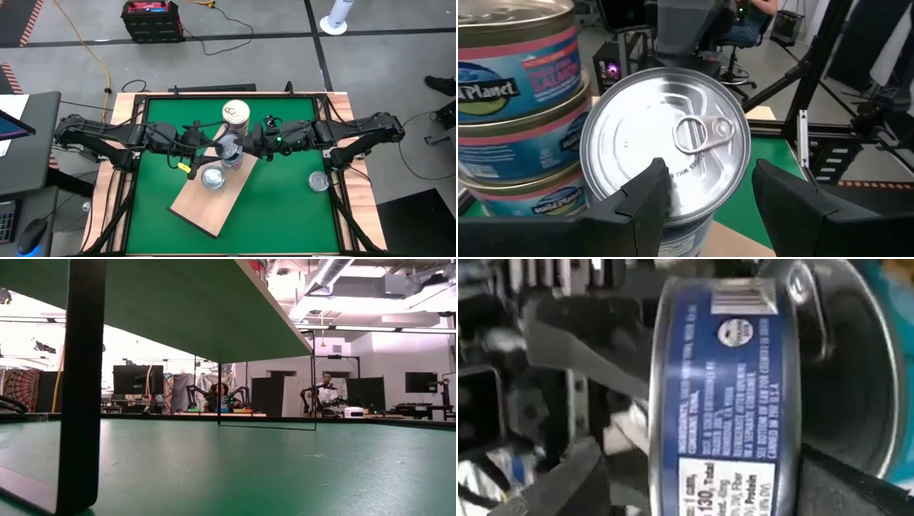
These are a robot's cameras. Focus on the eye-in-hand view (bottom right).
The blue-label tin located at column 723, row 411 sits 0.02 m from the gripper's fingertips.
